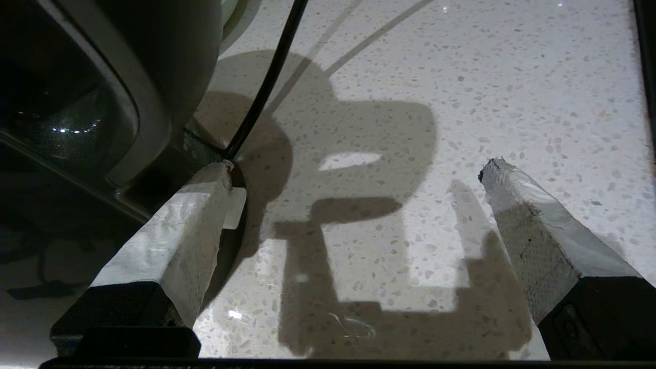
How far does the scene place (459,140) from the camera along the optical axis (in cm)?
18.5

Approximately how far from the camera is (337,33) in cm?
25.3

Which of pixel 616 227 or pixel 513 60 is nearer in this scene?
pixel 616 227

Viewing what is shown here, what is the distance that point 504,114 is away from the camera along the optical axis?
0.187 metres

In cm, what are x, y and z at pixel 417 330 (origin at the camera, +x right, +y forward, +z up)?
(3.9, 14.3, -6.2)

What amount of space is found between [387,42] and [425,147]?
0.094 meters

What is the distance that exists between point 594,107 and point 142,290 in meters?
0.219

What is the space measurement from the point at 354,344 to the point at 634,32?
0.237 metres

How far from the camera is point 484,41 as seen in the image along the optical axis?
21.6 cm

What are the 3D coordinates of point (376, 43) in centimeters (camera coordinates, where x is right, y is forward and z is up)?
(3.5, 23.8, 10.3)

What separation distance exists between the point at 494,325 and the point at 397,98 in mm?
137

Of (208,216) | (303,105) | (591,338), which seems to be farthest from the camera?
(303,105)

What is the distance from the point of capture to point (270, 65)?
0.256 meters

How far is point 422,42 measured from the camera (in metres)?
0.228

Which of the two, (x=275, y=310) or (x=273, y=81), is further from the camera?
(x=273, y=81)

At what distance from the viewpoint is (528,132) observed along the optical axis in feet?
0.580

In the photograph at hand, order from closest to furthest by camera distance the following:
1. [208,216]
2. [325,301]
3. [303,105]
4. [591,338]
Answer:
[591,338], [208,216], [325,301], [303,105]

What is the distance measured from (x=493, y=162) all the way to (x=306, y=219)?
0.320 ft

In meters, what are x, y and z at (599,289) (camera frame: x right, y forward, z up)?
(0.059, 0.072, -0.022)

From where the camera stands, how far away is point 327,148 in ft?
0.669

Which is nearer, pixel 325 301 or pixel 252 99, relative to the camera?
pixel 325 301

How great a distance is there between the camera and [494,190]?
0.400 feet

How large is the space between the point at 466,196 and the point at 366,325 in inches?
3.17
